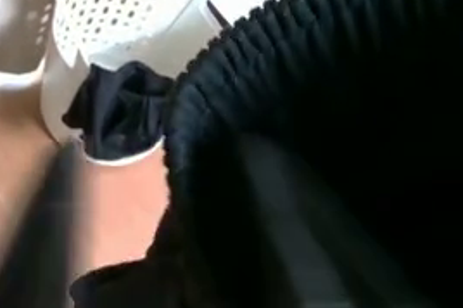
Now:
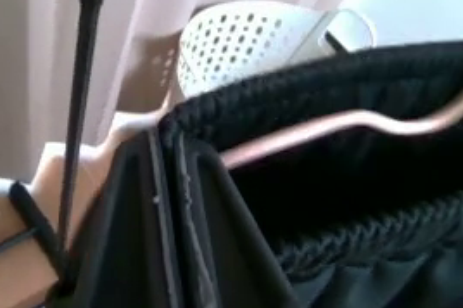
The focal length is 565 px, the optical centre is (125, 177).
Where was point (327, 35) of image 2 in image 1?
[208, 3]
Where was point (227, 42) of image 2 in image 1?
[108, 2]
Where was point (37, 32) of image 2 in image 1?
out of view
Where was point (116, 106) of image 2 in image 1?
out of view
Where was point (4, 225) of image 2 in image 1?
out of view
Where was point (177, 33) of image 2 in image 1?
out of view
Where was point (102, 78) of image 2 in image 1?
out of view
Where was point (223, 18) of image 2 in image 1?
out of view
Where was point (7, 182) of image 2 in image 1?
out of view
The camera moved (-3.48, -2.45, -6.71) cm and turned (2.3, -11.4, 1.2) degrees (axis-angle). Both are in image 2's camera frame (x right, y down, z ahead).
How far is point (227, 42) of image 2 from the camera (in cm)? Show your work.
In image 1: (108, 2)
Lens distortion: small
With the camera's turn undone = (108, 2) rotated by (-2.3, 11.4, -1.2) degrees = (217, 24)
Disparity in y = 24 - 42 = -18 px
Pixels from centre = 24 - 177 = -153 px
Depth = (focal length · move down - pixels from centre · move ahead) / disparity = (565 · (-2.45) - (-153) · (-6.71)) / (-18) = (-1384.25 - 1026.63) / (-18) = -2410.88 / (-18) = 133.9 cm
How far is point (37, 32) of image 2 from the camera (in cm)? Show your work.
In image 1: out of view, so can't triangulate
Estimated depth ≈ 99.2 cm
